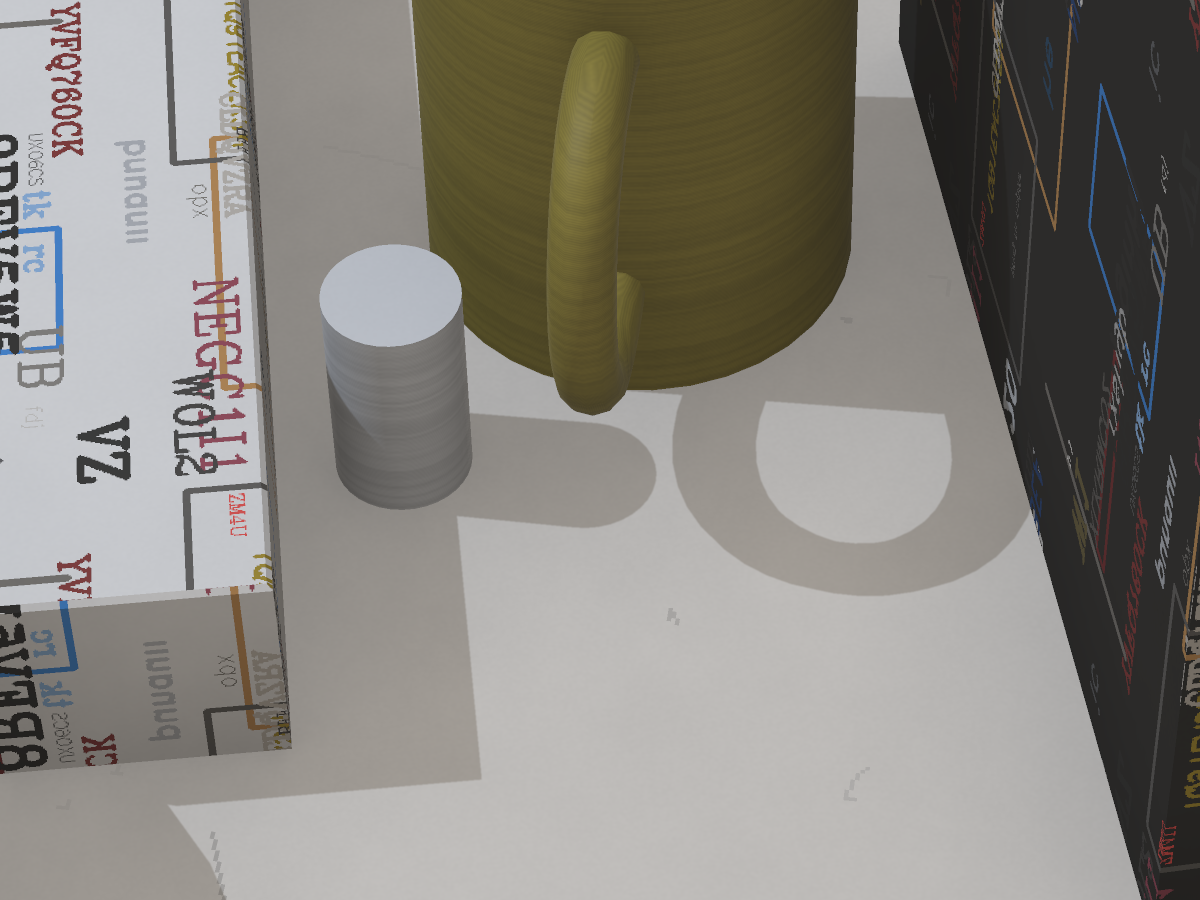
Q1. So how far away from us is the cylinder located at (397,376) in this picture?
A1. Relative to the camera, the cylinder located at (397,376) sits at a depth of 64.7 centimeters.

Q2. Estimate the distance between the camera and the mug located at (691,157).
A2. Seen from the camera, the mug located at (691,157) lies at a depth of 64.8 centimeters.

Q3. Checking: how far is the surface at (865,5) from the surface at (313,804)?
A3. Going straight from the surface at (865,5) to the surface at (313,804) covers 18.9 centimeters.

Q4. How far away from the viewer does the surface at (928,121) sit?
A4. As far as I can tell, the surface at (928,121) is 71.5 centimeters from the camera.

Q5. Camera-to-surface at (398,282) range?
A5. The surface at (398,282) lies at roughly 65.1 centimeters from the camera.

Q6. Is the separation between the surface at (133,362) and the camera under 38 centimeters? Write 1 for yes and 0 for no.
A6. 0

